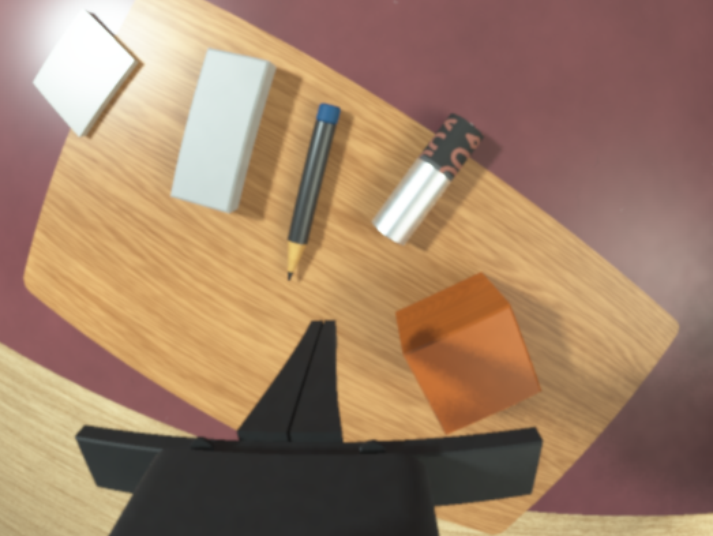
Say the depth of the tile located at (83, 72). (Unit: cm) Reply in plain English. Along the camera's viewing axis, the tile located at (83, 72) is 20.4 centimeters out.
Has the marker located at (311, 183) got more than 10 centimeters of space between it and the camera? yep
I want to know how far the battery located at (427, 179) is from the camera. (Unit: cm) Reply in plain English. As far as I can tell, the battery located at (427, 179) is 20.6 centimeters from the camera.
Checking: how far is the block located at (466, 352) from my camera right now (cm)? Reply in plain English. The camera is separated from the block located at (466, 352) by 19.4 centimeters.
From the camera, how far is the surface at (528, 321) (cm)? Reply in plain English. The range from the camera to the surface at (528, 321) is 24.8 centimeters.
